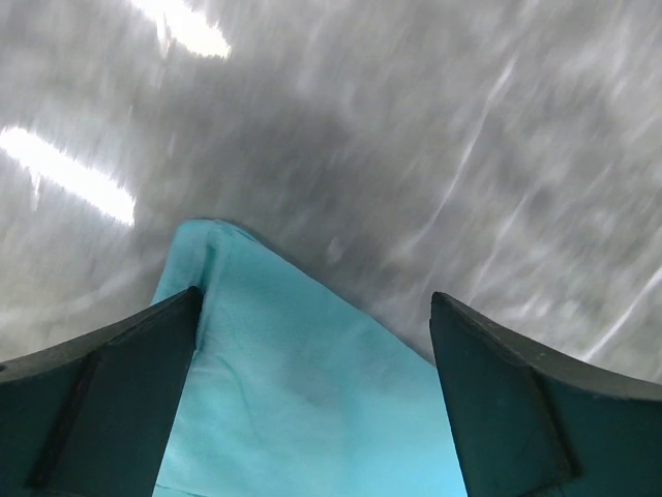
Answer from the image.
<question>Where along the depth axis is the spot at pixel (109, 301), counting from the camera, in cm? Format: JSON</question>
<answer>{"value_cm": 14.7}</answer>
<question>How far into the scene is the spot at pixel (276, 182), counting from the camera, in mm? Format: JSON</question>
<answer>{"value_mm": 143}</answer>
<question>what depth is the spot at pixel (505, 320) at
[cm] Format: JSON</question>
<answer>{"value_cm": 18.5}</answer>
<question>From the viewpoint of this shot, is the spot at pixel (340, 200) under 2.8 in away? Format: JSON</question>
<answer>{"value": false}</answer>
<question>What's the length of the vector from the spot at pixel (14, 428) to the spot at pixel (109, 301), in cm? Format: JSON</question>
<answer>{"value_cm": 8.9}</answer>
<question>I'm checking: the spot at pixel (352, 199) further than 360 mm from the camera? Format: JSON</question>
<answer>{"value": false}</answer>
